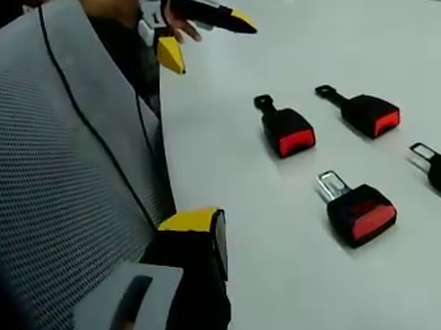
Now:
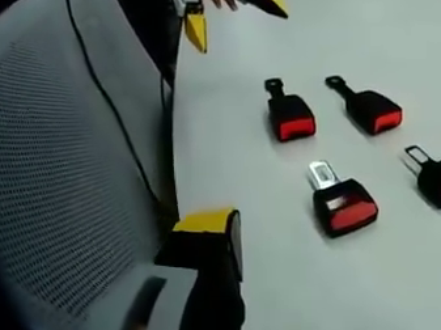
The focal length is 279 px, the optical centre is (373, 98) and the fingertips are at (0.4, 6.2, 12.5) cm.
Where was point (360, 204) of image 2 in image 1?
[378, 209]
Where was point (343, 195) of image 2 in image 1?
[358, 203]
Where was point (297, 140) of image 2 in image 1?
[299, 154]
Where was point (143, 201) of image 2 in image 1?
[145, 234]
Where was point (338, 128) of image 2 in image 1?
[337, 136]
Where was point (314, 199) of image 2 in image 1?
[329, 211]
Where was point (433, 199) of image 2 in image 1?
out of view
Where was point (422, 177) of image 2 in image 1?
[432, 173]
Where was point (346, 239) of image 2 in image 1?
[368, 246]
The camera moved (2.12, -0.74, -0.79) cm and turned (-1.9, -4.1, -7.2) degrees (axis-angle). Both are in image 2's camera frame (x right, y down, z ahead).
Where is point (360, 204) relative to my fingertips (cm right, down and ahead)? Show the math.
In image 1: (378, 209)
Lens distortion: small
Without the rotation = (378, 209) rotated by (1.9, 4.1, 7.2) degrees = (385, 200)
Parallax in x = 385 - 360 = 25 px
Pixels from centre = 385 - 373 = 12 px
Depth = (focal length * move right - pixels from centre * move ahead) / parallax = (279 * 2.12 - 12 * (-0.79)) / 25 = (591.48 - (-9.48)) / 25 = 600.96 / 25 = 24.0 cm
Right of the camera ~ -1.1 cm
Down from the camera ~ 9.6 cm
From the fingertips = (right, down, depth) - fingertips = (-1.1, 9.6, 24.0) - (0.4, 6.2, 12.5) = (-1.5, 3.4, 11.5) cm
Would the fingertips close on that exact spot? no
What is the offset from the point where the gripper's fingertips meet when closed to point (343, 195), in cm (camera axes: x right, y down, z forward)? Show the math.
In image 1: (358, 203)
Lens distortion: small
Without the rotation = (358, 203) rotated by (1.9, 4.1, 7.2) degrees = (366, 191)
Parallax in x = 366 - 343 = 23 px
Pixels from centre = 366 - 373 = -7 px
Depth = (focal length * move right - pixels from centre * move ahead) / parallax = (279 * 2.12 - (-7) * (-0.79)) / 23 = (591.48 - 5.53) / 23 = 585.95 / 23 = 25.5 cm
Right of the camera ~ -2.8 cm
Down from the camera ~ 9.2 cm
From the fingertips = (right, down, depth) - fingertips = (-2.8, 9.2, 25.5) - (0.4, 6.2, 12.5) = (-3.2, 3.0, 13.0) cm
Would the fingertips close on that exact spot? no
